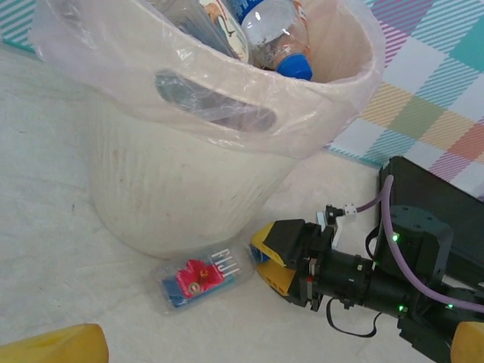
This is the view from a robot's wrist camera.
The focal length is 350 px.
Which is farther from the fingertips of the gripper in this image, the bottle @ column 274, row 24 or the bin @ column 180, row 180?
The bottle
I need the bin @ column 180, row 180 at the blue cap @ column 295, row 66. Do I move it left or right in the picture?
Right
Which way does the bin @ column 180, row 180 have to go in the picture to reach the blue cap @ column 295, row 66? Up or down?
Up
